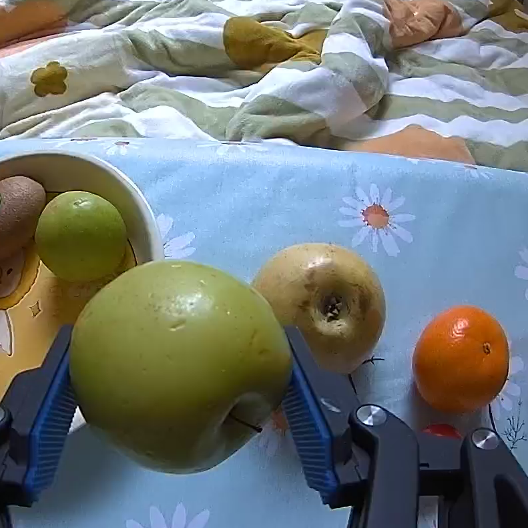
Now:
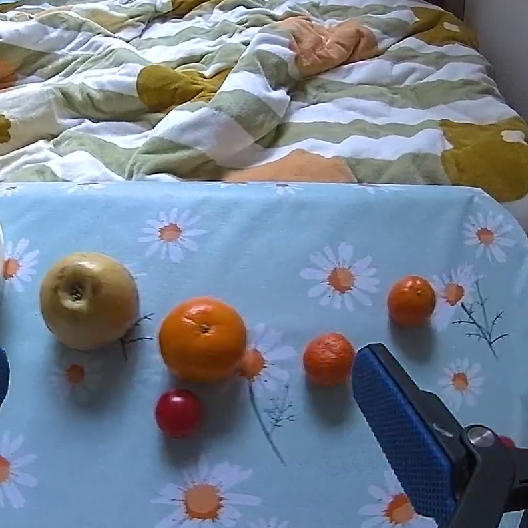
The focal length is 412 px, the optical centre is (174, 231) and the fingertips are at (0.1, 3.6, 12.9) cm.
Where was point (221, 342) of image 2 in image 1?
[499, 364]
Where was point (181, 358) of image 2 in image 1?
[457, 387]
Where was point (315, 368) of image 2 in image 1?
out of view
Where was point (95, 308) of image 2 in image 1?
[360, 330]
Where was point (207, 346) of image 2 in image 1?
[490, 370]
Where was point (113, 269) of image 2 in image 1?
[369, 271]
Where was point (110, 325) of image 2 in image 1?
[361, 350]
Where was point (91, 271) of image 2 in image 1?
[352, 276]
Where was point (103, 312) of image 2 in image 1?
[364, 335]
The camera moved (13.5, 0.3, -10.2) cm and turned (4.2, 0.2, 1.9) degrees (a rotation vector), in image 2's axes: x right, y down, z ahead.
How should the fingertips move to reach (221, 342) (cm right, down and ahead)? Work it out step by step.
In image 1: (499, 364)
Lens distortion: too large to triangulate
Estimated depth: about 24.6 cm
Right of the camera: about 2.9 cm
Down from the camera: about 6.8 cm
From the fingertips = (right, down, depth) - fingertips = (2.9, 6.8, 24.6) - (0.1, 3.6, 12.9) = (2.8, 3.2, 11.7) cm
Would the fingertips close on that exact spot? no
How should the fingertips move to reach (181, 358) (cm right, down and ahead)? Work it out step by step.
In image 1: (457, 387)
Lens distortion: too large to triangulate
Estimated depth: about 24.8 cm
Right of the camera: about 0.4 cm
Down from the camera: about 7.9 cm
From the fingertips = (right, down, depth) - fingertips = (0.4, 7.9, 24.8) - (0.1, 3.6, 12.9) = (0.3, 4.3, 11.9) cm
Would the fingertips close on that exact spot? no
